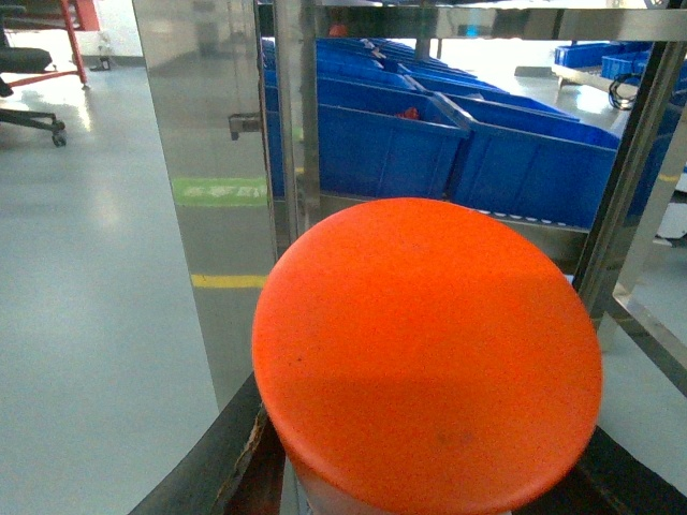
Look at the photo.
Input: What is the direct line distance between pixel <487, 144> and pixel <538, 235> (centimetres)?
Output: I get 22.3 cm.
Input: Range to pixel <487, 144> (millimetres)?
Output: Maybe 814 mm.
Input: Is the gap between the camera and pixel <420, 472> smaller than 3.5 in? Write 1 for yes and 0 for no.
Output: 1
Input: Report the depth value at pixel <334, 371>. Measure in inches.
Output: About 2.5 in from the camera.
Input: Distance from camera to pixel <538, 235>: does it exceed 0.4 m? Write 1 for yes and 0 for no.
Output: 1
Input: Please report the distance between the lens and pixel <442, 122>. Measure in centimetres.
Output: I'd estimate 92.4 cm.
